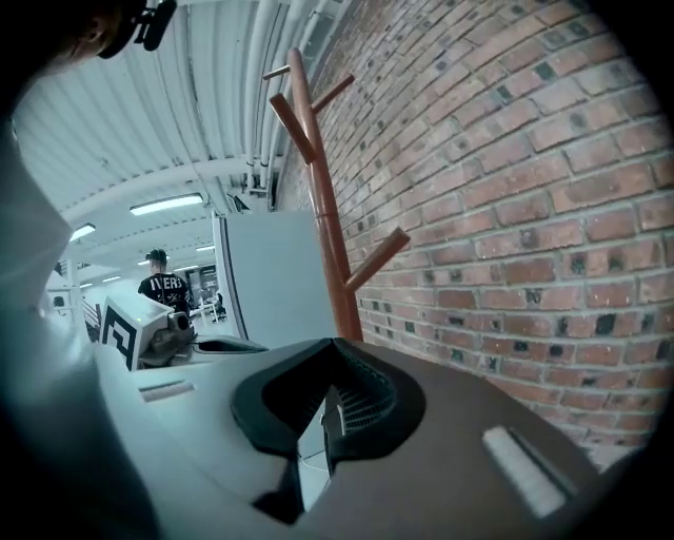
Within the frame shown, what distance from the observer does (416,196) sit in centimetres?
40.4

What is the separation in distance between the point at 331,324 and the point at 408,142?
81.7 cm

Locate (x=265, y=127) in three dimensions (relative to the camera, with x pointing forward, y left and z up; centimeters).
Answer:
(107.6, 63.4, 122.1)

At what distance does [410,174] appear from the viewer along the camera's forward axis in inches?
15.81

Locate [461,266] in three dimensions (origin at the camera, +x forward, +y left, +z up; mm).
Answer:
(329, -305, -5)

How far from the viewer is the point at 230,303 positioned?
0.593 m

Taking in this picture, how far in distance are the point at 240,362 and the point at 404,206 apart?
0.514 metres

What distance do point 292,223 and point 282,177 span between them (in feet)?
5.289

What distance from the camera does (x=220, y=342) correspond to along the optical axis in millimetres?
161

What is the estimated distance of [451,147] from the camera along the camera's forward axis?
0.906 ft

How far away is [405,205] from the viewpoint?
0.444 meters

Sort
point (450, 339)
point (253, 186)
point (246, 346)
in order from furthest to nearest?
point (253, 186), point (450, 339), point (246, 346)

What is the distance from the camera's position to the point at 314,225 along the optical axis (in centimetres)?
80.8

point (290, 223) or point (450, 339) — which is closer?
point (450, 339)

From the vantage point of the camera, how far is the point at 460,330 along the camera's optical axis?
1.129 ft

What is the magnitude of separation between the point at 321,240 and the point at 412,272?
38.5 cm

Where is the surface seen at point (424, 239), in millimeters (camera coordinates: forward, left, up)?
(412, -248, 69)

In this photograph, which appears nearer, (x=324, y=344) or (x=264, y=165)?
(x=324, y=344)

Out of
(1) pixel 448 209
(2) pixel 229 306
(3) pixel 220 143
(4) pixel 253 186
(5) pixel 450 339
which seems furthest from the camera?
(4) pixel 253 186

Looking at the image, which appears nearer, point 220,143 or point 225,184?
point 220,143

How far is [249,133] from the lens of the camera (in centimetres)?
108.9

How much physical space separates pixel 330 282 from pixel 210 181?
10.089 feet

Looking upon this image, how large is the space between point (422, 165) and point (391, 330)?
0.594 meters
